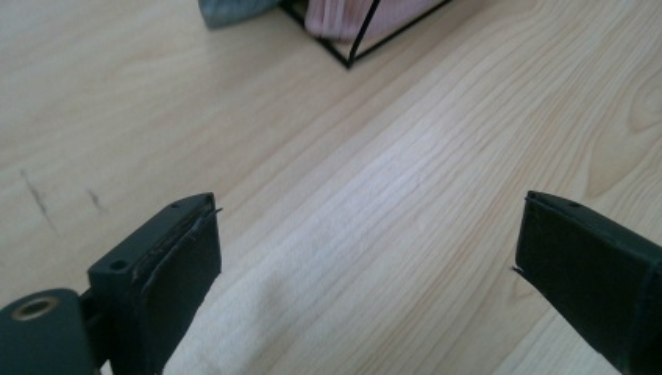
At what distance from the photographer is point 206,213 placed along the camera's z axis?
8.5 centimetres

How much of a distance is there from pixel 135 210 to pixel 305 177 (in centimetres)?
8.5

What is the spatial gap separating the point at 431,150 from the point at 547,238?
103mm

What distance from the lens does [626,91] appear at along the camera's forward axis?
0.665ft

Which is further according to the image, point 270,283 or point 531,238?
point 270,283

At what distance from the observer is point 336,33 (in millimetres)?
199

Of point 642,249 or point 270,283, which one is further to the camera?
point 270,283

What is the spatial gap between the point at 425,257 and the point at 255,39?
0.162 meters

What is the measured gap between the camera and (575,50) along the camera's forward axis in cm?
21.5

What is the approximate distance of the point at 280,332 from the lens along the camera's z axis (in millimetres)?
146

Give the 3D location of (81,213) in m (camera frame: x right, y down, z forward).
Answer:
(-0.121, 0.012, 0.163)

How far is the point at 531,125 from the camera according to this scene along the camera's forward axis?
0.191 m

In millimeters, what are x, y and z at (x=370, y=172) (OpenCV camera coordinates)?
(20, -8, 177)

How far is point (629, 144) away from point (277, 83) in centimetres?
20.2

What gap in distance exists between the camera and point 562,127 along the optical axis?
0.627 ft

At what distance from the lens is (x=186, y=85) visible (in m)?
0.195

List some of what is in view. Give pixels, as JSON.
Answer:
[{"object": "wire stand", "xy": [348, 60]}]

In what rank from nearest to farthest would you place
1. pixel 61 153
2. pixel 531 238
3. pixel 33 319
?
pixel 33 319, pixel 531 238, pixel 61 153
